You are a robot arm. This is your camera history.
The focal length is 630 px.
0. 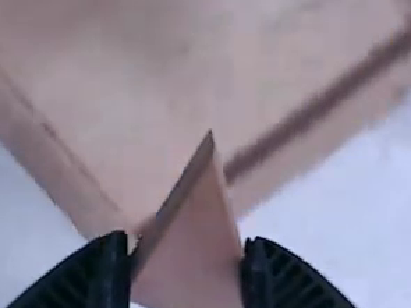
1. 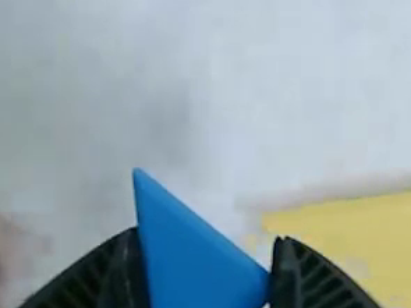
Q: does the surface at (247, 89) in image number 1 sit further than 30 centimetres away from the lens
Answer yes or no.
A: No
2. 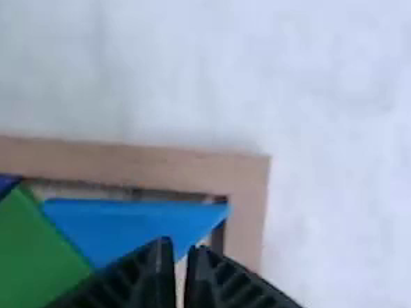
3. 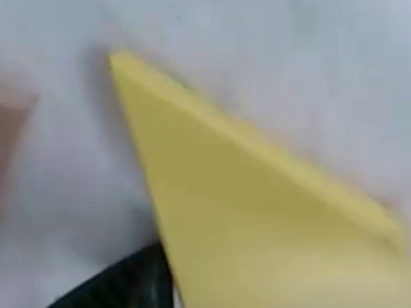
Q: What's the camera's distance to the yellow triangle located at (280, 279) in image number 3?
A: 11.2 centimetres
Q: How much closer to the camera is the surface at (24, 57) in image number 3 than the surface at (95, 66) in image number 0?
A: 7.2 centimetres
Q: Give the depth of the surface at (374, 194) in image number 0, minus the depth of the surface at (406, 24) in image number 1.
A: 4.8 centimetres
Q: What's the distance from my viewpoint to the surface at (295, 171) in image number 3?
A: 10.3 centimetres
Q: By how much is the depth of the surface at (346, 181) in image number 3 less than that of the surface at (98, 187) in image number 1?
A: 4.9 centimetres
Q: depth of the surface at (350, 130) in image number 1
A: 14.6 centimetres
